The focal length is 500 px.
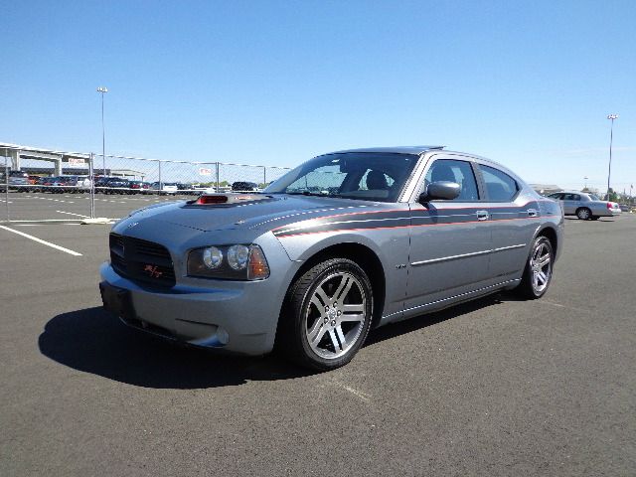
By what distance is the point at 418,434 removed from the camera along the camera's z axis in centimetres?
242

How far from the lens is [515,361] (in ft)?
11.5

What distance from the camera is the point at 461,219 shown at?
407cm

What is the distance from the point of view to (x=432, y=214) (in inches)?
149

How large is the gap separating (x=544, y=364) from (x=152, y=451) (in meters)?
2.62

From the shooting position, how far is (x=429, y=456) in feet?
7.31

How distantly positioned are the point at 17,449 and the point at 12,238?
867cm

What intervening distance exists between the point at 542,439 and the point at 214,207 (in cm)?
237

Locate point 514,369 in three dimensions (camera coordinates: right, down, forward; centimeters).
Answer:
(132, 88, 334)

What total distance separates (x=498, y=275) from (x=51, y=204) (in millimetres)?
20760

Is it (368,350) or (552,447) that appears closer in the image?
(552,447)

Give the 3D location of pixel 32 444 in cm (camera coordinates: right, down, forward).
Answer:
(-127, 92, 221)

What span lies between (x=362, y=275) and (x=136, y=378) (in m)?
1.52

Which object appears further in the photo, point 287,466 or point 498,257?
point 498,257

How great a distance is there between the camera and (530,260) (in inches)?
206

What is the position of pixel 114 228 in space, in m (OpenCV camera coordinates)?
(-1.46, -0.08, 3.58)

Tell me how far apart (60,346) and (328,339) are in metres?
1.87

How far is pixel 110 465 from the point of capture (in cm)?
208

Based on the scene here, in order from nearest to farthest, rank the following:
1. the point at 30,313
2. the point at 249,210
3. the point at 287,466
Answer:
the point at 287,466 < the point at 249,210 < the point at 30,313

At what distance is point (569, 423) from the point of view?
8.46 ft

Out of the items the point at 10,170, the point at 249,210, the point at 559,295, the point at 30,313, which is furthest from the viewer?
the point at 10,170

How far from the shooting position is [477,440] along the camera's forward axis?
238cm

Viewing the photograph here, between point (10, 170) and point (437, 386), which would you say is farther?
point (10, 170)
